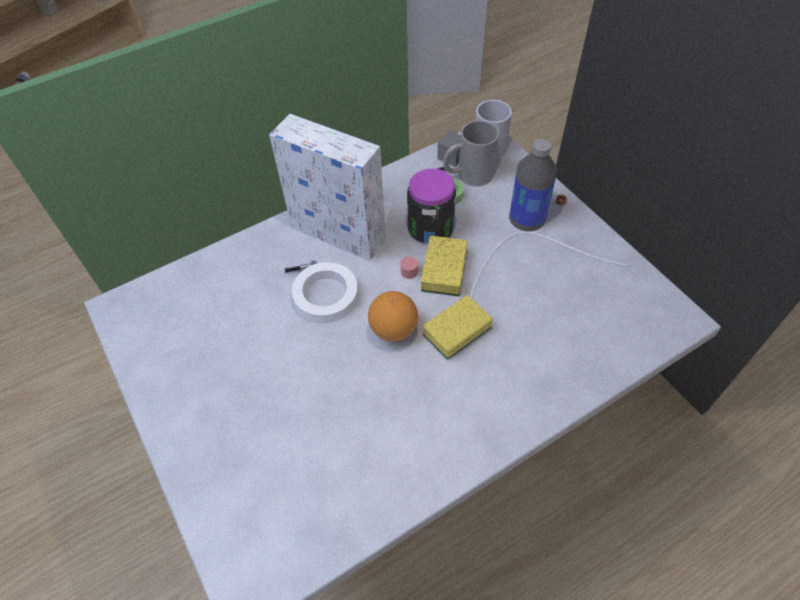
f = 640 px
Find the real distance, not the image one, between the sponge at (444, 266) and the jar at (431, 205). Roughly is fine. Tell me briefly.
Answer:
They're about 106mm apart.
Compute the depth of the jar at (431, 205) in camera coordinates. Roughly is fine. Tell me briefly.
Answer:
Maybe 1091mm.
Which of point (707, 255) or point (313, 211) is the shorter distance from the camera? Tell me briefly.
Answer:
point (313, 211)
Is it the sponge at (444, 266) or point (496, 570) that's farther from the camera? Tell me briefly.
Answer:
It's point (496, 570).
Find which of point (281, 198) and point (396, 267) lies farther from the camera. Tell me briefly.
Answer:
Probably point (281, 198).
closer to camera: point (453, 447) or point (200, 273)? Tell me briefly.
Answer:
Looks like point (453, 447).
